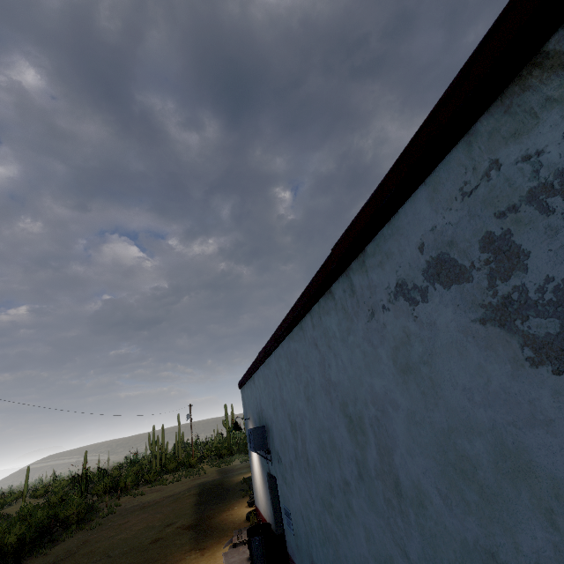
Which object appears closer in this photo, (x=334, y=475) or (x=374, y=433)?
(x=374, y=433)

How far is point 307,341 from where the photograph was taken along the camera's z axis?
4.26 meters

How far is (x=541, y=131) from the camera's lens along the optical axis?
1.31 meters

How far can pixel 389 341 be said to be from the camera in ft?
8.04

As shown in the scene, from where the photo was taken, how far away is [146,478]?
30453mm

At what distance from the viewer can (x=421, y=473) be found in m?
2.19

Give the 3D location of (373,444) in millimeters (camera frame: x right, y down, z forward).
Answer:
(903, 1609, 2791)

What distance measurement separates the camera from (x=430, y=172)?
1.90 meters

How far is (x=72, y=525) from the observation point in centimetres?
1705

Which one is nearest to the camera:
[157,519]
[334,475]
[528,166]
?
[528,166]

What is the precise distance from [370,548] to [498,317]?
2985 millimetres

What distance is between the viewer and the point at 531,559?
1471 millimetres

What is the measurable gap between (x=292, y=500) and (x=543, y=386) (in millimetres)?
5887

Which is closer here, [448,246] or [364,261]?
[448,246]

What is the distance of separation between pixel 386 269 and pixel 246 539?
11.0m

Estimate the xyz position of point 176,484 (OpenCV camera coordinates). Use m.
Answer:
(-10.14, 19.48, 27.16)

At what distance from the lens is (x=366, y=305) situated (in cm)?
274

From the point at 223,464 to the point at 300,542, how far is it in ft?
119

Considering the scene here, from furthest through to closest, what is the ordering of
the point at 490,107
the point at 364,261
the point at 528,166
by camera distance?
the point at 364,261 → the point at 490,107 → the point at 528,166

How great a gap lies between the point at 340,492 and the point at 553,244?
3.65 m

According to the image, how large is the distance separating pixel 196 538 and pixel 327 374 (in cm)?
1151

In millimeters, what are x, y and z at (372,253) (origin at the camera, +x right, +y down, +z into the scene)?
(831, -263, 2594)
